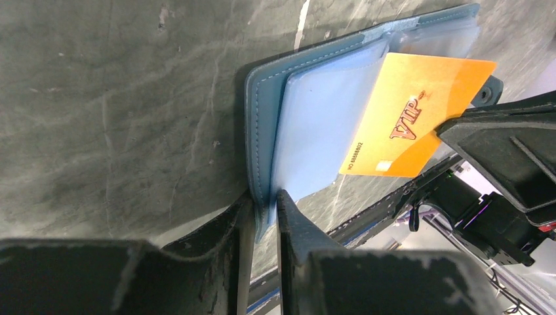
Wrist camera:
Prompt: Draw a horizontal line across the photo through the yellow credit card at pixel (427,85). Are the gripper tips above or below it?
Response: Below.

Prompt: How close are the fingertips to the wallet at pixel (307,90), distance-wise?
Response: Roughly 62 millimeters.

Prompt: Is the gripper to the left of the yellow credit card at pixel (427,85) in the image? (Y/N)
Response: Y.

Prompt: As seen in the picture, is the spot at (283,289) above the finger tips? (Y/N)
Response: N.

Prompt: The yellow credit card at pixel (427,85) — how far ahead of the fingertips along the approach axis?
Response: Roughly 36 millimeters.

